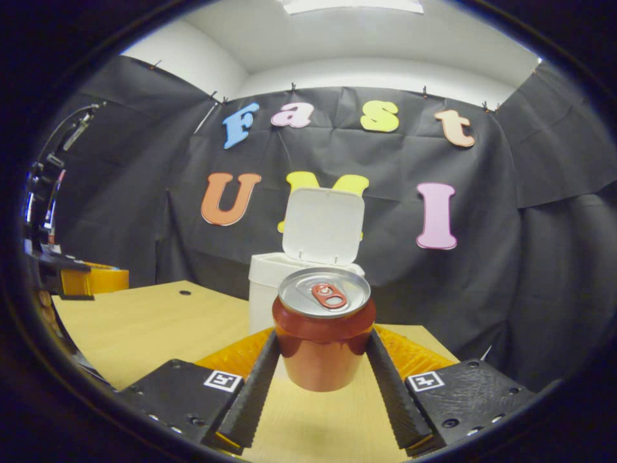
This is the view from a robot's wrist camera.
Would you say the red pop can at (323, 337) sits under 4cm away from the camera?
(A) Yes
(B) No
(B) No

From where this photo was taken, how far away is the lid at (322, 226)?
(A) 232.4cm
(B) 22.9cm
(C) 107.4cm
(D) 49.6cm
(D) 49.6cm

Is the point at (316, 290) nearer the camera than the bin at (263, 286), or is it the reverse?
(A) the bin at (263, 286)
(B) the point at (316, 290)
(B) the point at (316, 290)

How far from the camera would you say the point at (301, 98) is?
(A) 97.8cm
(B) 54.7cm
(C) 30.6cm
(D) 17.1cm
(A) 97.8cm

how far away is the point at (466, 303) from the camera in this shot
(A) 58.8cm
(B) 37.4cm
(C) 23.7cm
(A) 58.8cm

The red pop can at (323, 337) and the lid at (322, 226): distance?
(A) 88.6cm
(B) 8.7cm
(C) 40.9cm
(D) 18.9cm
(C) 40.9cm

